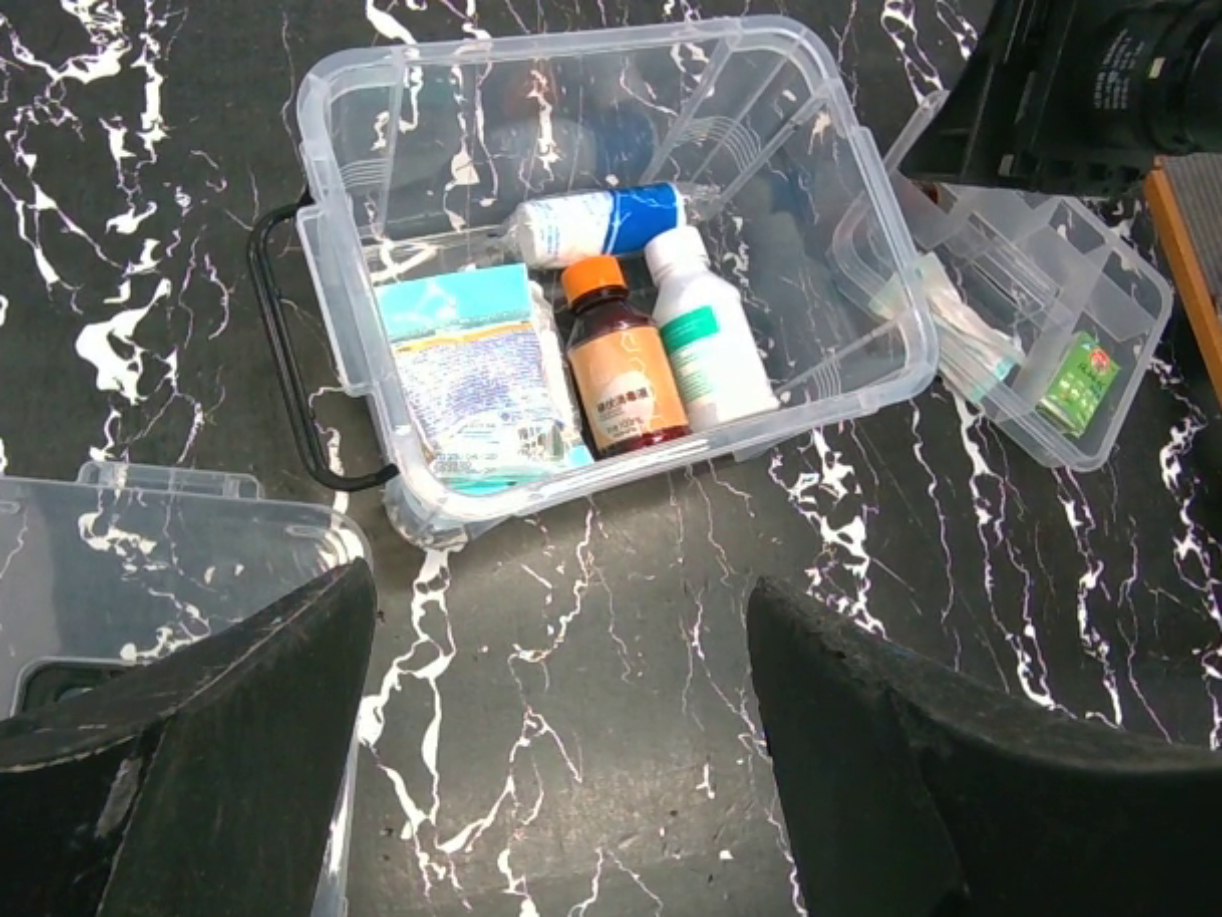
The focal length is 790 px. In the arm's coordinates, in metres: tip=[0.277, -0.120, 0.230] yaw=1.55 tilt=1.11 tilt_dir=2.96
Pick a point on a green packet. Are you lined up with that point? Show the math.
Green packet: pixel (1076, 384)
Where the gripper would land, going straight down: (422, 629)
Gap right in the picture ≈ 0.365 m
Gap up in the picture ≈ 0.143 m
Picture right, in the arm's axes = (cos(yaw), sin(yaw)) = (cos(1.55), sin(1.55)) = (0.021, 1.000)
Picture up, in the arm's axes = (-sin(yaw), cos(yaw)) = (-1.000, 0.021)
Move = gap right * picture right + gap up * picture up = 0.365 * (0.021, 1.000) + 0.143 * (-1.000, 0.021) = (-0.135, 0.368) m
New position = tip + move = (0.277, -0.120) + (-0.135, 0.368) = (0.142, 0.248) m
Length of the move = sqrt((-0.135)^2 + 0.368^2) = 0.392 m
Lined up (within 0.02 m)? 0.392 >= 0.02, so no
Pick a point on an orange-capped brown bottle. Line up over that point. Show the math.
Orange-capped brown bottle: pixel (625, 370)
Where the gripper would land, going straight down: (422, 629)
Gap right in the picture ≈ 0.080 m
Gap up in the picture ≈ 0.114 m
Picture right, in the arm's axes = (cos(yaw), sin(yaw)) = (cos(1.55), sin(1.55)) = (0.021, 1.000)
Picture up, in the arm's axes = (-sin(yaw), cos(yaw)) = (-1.000, 0.021)
Move = gap right * picture right + gap up * picture up = 0.080 * (0.021, 1.000) + 0.114 * (-1.000, 0.021) = (-0.112, 0.082) m
New position = tip + move = (0.277, -0.120) + (-0.112, 0.082) = (0.165, -0.038) m
Length of the move = sqrt((-0.112)^2 + 0.082^2) = 0.139 m
Lined up before the move (within 0.02 m)? 0.139 >= 0.02, so no
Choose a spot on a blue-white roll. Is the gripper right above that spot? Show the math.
Blue-white roll: pixel (600, 219)
Where the gripper would land, going straight down: (422, 629)
Gap right in the picture ≈ 0.072 m
Gap up in the picture ≈ 0.193 m
Picture right, in the arm's axes = (cos(yaw), sin(yaw)) = (cos(1.55), sin(1.55)) = (0.021, 1.000)
Picture up, in the arm's axes = (-sin(yaw), cos(yaw)) = (-1.000, 0.021)
Move = gap right * picture right + gap up * picture up = 0.072 * (0.021, 1.000) + 0.193 * (-1.000, 0.021) = (-0.191, 0.076) m
New position = tip + move = (0.277, -0.120) + (-0.191, 0.076) = (0.086, -0.044) m
Length of the move = sqrt((-0.191)^2 + 0.076^2) = 0.206 m
Lined up (within 0.02 m)? 0.206 >= 0.02, so no
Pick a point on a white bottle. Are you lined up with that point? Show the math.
White bottle: pixel (711, 342)
Where the gripper would land, going straight down: (422, 629)
Gap right in the picture ≈ 0.122 m
Gap up in the picture ≈ 0.132 m
Picture right, in the arm's axes = (cos(yaw), sin(yaw)) = (cos(1.55), sin(1.55)) = (0.021, 1.000)
Picture up, in the arm's axes = (-sin(yaw), cos(yaw)) = (-1.000, 0.021)
Move = gap right * picture right + gap up * picture up = 0.122 * (0.021, 1.000) + 0.132 * (-1.000, 0.021) = (-0.129, 0.125) m
New position = tip + move = (0.277, -0.120) + (-0.129, 0.125) = (0.148, 0.005) m
Length of the move = sqrt((-0.129)^2 + 0.125^2) = 0.180 m
Lined up (within 0.02 m)? 0.180 >= 0.02, so no
